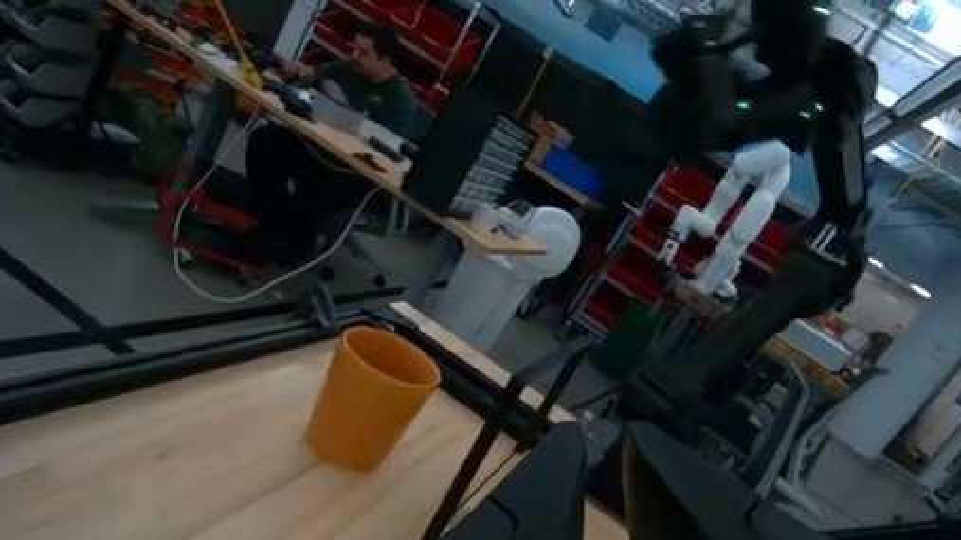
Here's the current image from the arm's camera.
In the pointing direction, the distance still to close between the jaws and the orange mug is 348 mm.
The left/right gap between the gripper fingers and the orange mug measures 172 mm left.
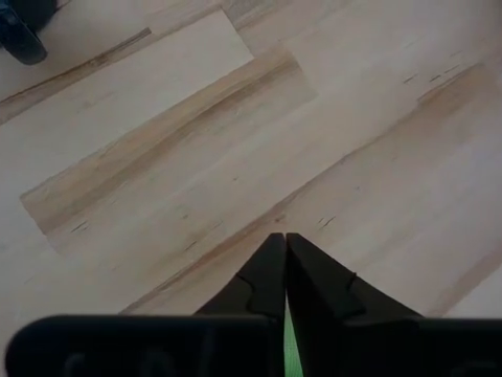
In the pointing direction, the distance still to close between the jaws and the handle is 83 mm.
The left/right gap between the gripper fingers and the handle measures 124 mm left.
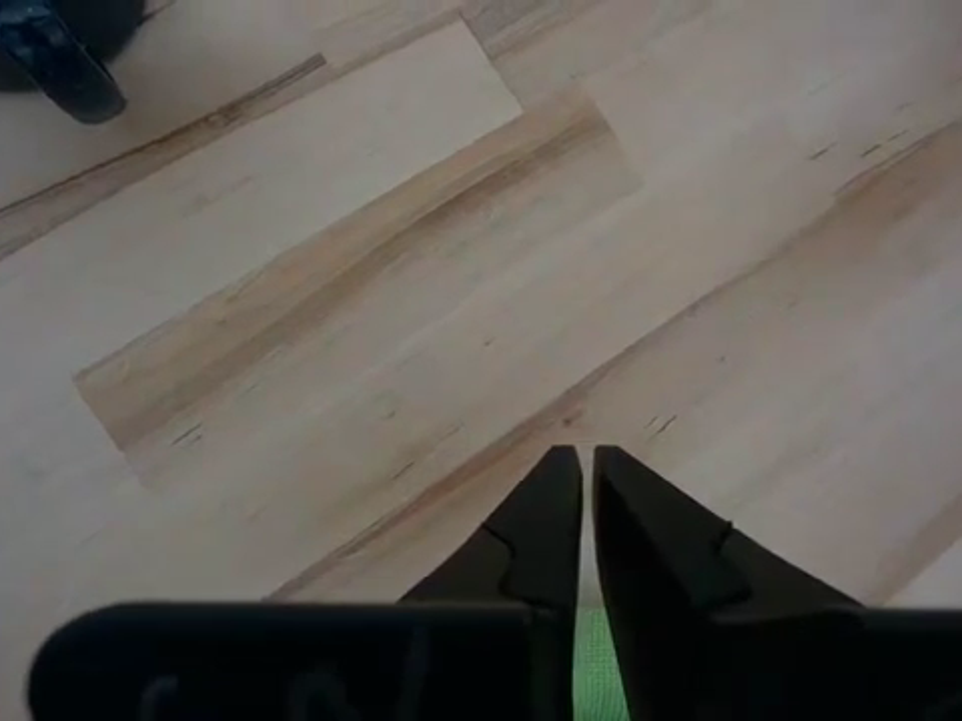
In the pointing direction, the distance still to close between the jaws and the handle is 75 mm.
The left/right gap between the gripper fingers and the handle measures 129 mm left.
